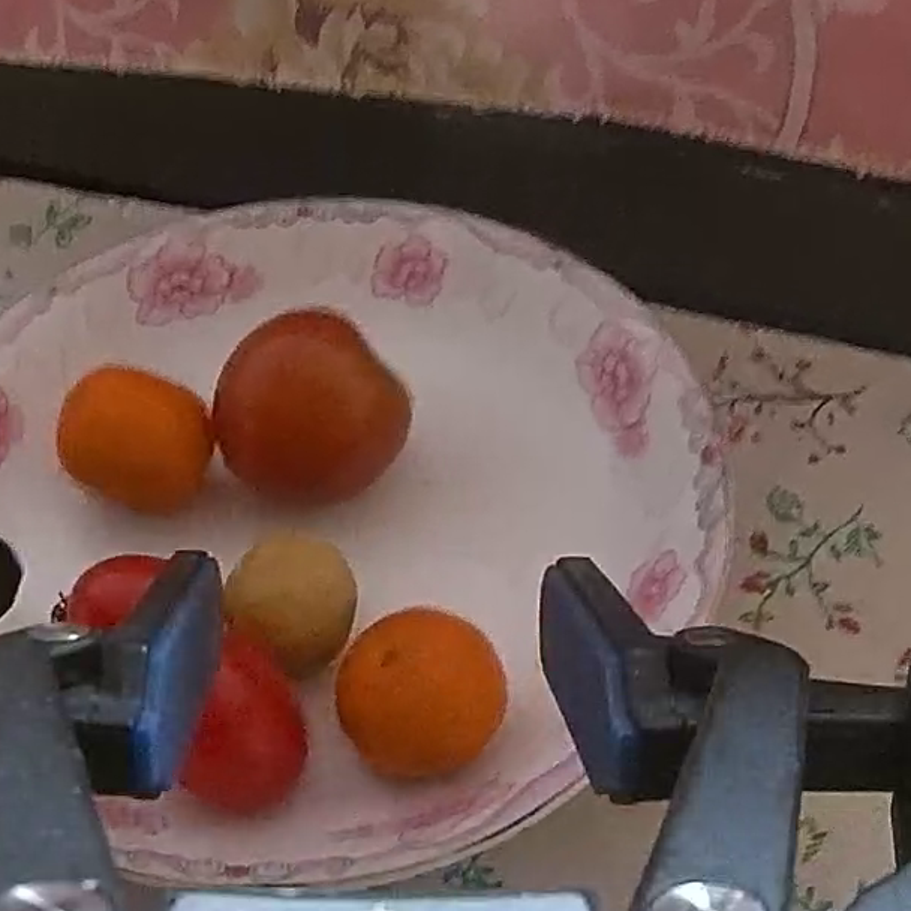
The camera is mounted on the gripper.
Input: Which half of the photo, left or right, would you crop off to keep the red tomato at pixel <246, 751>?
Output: right
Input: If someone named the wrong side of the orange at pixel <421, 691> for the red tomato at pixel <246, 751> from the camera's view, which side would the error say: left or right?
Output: right
